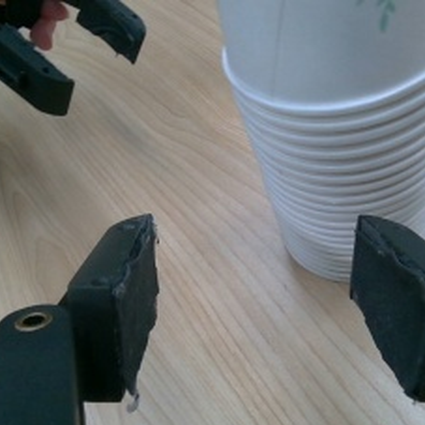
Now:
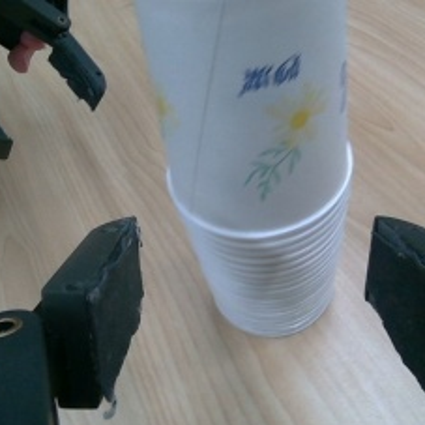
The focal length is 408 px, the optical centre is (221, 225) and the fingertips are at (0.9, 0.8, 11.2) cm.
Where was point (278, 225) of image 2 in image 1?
[374, 90]
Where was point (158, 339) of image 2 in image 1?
[232, 310]
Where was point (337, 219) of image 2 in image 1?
out of view
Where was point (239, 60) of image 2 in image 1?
out of view
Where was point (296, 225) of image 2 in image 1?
[403, 86]
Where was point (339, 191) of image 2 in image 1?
out of view
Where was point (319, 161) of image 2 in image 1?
out of view
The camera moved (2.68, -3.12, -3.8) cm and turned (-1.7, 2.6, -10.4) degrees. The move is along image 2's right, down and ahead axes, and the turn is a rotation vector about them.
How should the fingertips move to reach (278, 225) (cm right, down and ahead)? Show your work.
Match in image 1: (374, 90)
Lens distortion: small
Without the rotation = (374, 90) rotated by (1.7, -2.6, 10.4) degrees = (377, 107)
Shift in y = 107 - 225 = -118 px
Pixels from centre = 107 - 225 = -118 px
Depth = (focal length × move down - pixels from centre × move ahead) / shift = (408 × (-3.12) - (-118) × (-3.8)) / (-118) = (-1272.96 - 448.4) / (-118) = -1721.36 / (-118) = 14.6 cm
Right of the camera = (x - centre x) × depth / focal length = (278 - 221) × 14.6 / 408 = 2.0 cm
Down from the camera = (y - centre y) × depth / focal length = (225 - 225) × 14.6 / 408 = 0.0 cm
Offset = (right, down, depth) - fingertips = (2.0, 0.0, 14.6) - (0.9, 0.8, 11.2) = (1.1, -0.8, 3.4) cm
Is that point where the fingertips would close? no
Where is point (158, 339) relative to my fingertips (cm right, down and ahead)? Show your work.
Match in image 1: (232, 310)
Lens distortion: small
Without the rotation = (232, 310) rotated by (1.7, -2.6, 10.4) degrees = (199, 296)
Shift in y = 296 - 339 = -43 px
Pixels from centre = 296 - 225 = 71 px
Depth = (focal length × move down - pixels from centre × move ahead) / shift = (408 × (-3.12) - 71 × (-3.8)) / (-43) = (-1272.96 - (-269.8)) / (-43) = -1003.16 / (-43) = 23.3 cm
Right of the camera = (x - centre x) × depth / focal length = (158 - 221) × 23.3 / 408 = -3.6 cm
Down from the camera = (y - centre y) × depth / focal length = (339 - 225) × 23.3 / 408 = 6.5 cm
Offset = (right, down, depth) - fingertips = (-3.6, 6.5, 23.3) - (0.9, 0.8, 11.2) = (-4.5, 5.7, 12.1) cm
Is that point where the fingertips would close? no
